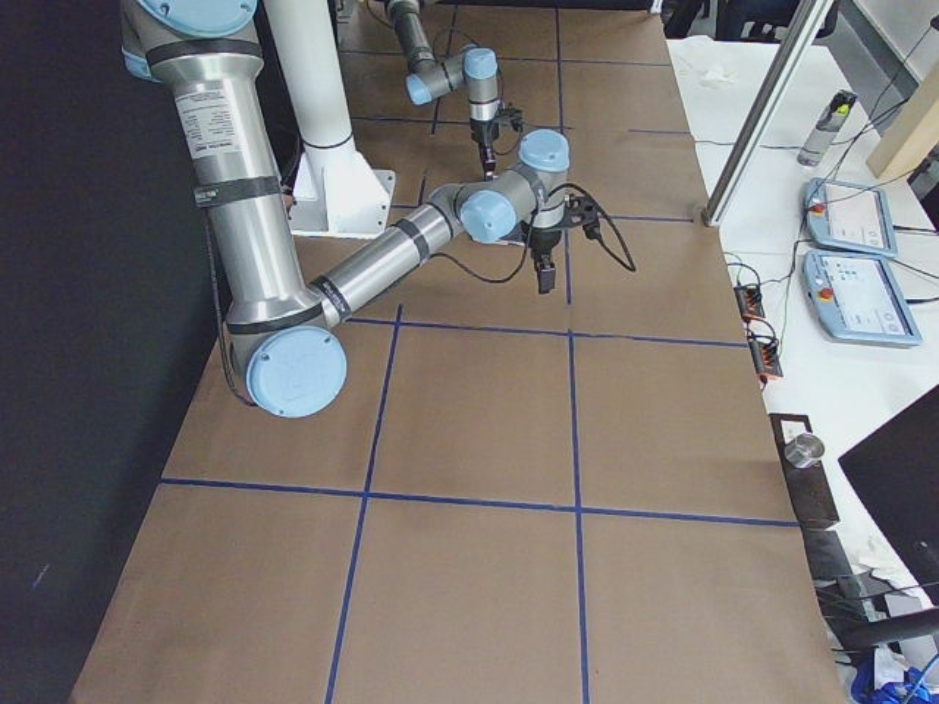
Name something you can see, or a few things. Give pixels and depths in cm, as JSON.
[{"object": "aluminium frame post", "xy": [807, 28], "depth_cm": 102.0}, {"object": "crumpled white tissue", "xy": [716, 77], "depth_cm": 203.6}, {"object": "black monitor", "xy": [894, 468], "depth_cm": 88.6}, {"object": "small metal cup", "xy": [801, 451], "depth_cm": 108.6}, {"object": "clear water bottle", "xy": [826, 126], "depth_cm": 168.0}, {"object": "orange black connector strip", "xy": [765, 355], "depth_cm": 128.4}]
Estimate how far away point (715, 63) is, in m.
2.11
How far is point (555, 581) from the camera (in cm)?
93.7
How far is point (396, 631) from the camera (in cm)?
89.2
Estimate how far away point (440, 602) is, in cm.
91.7
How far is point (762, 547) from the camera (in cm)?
96.6
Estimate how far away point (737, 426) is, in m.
1.11
